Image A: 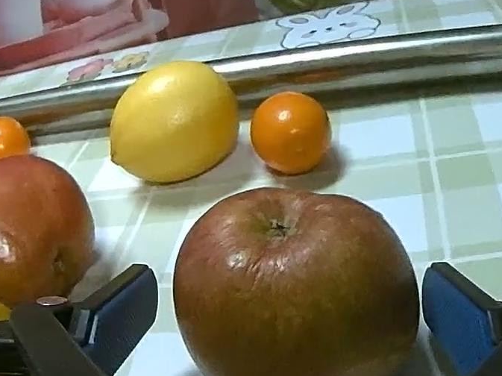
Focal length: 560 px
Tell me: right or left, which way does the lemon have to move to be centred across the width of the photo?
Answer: right
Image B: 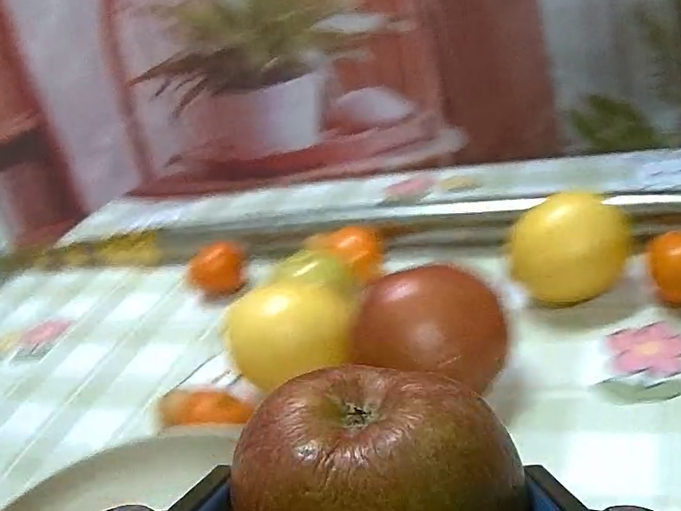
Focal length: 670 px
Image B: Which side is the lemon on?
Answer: right
